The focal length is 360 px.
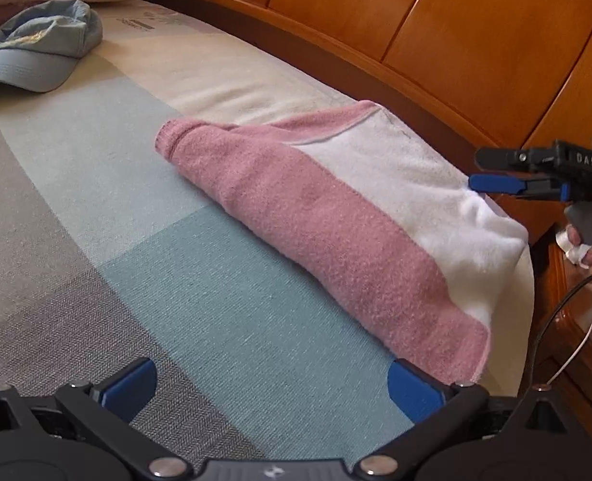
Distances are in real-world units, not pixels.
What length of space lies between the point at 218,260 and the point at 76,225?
0.099 m

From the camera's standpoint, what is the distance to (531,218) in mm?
484

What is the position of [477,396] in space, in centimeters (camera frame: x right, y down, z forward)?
(5.0, 4.0, 8.1)

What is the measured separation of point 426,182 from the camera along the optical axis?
0.324 m

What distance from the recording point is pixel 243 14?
0.605 meters

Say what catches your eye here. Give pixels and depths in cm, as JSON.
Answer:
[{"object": "folded pink-and-white garment", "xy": [340, 221], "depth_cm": 22.1}, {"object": "sheet", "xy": [94, 221], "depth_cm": 21.1}, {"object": "blue-grey cap", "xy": [32, 48], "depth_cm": 28.9}, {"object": "curved orange-brown wooden headboard", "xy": [446, 29], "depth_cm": 45.7}]

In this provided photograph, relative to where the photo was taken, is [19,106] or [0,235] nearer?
[0,235]

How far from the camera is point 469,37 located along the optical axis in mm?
443

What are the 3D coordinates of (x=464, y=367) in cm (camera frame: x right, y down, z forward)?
(10.6, 7.6, 19.5)

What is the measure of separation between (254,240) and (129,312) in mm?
101

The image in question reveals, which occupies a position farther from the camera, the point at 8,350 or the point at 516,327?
the point at 516,327

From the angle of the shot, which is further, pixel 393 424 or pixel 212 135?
pixel 212 135

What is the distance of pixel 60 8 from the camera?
35.8cm

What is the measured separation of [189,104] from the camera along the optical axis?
36.2 centimetres

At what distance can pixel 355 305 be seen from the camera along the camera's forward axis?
0.213 metres

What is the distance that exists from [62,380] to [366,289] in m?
0.175

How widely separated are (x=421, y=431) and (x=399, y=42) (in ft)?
1.935

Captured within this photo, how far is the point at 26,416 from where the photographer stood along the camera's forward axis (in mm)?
61
